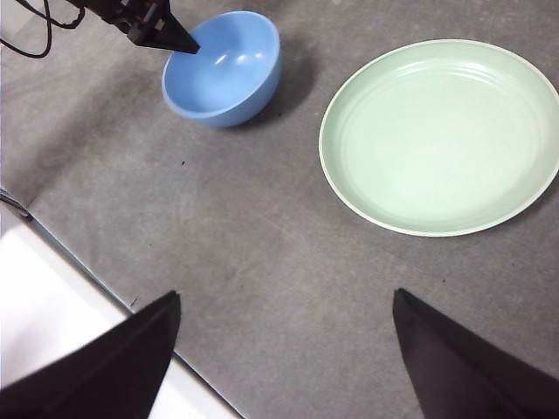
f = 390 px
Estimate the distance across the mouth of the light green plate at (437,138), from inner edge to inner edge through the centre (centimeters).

18.5 cm

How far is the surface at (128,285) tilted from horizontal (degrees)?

0 degrees

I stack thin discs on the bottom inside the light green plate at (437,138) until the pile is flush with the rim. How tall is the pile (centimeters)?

2.2 cm

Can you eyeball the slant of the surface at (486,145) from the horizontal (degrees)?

1 degree

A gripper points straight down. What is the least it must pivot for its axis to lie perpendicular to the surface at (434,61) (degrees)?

23 degrees

